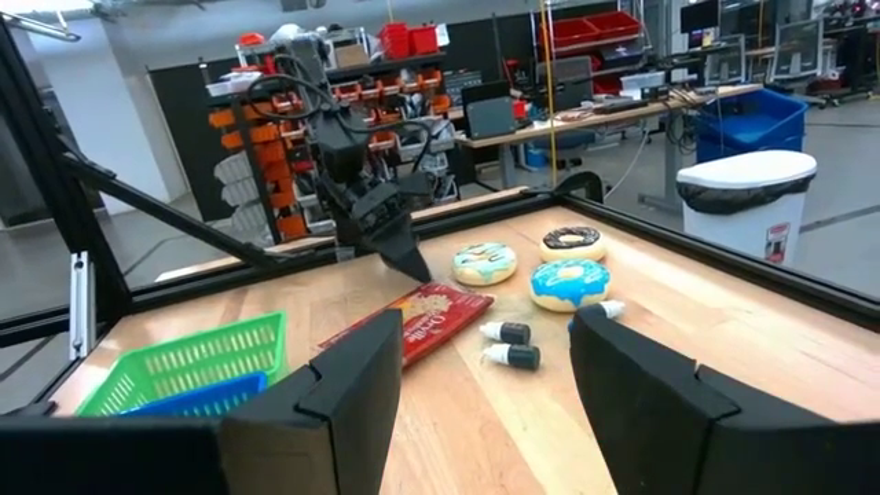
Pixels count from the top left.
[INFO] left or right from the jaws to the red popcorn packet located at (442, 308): left
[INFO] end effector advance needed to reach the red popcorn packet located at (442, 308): 33.5 centimetres
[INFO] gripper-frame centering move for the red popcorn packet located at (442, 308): 1.1 centimetres to the left, 17.3 centimetres down
